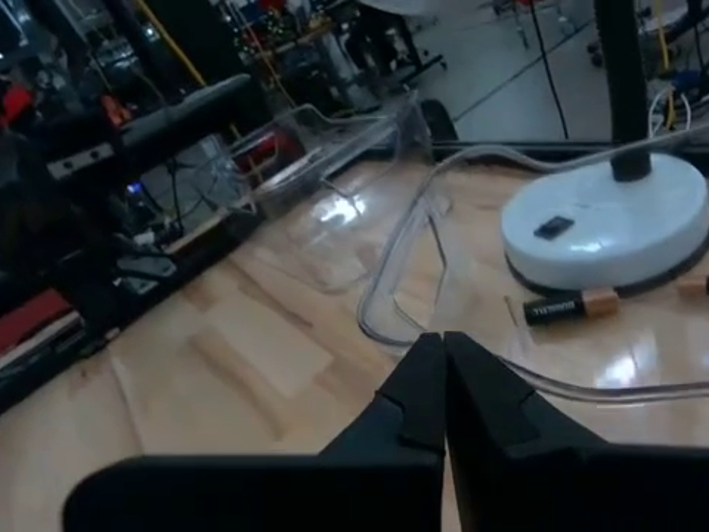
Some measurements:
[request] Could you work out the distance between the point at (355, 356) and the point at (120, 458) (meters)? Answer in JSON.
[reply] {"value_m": 0.185}
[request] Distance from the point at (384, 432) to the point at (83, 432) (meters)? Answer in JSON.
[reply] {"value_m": 0.423}
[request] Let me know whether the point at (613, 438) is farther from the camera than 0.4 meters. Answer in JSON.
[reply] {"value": false}
